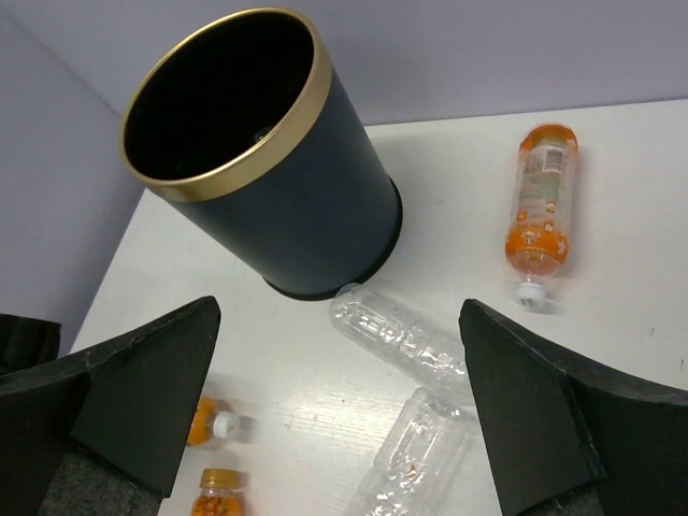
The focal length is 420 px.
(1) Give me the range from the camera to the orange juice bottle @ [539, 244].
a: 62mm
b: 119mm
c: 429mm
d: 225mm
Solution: c: 429mm
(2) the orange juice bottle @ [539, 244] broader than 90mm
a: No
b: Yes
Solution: a: No
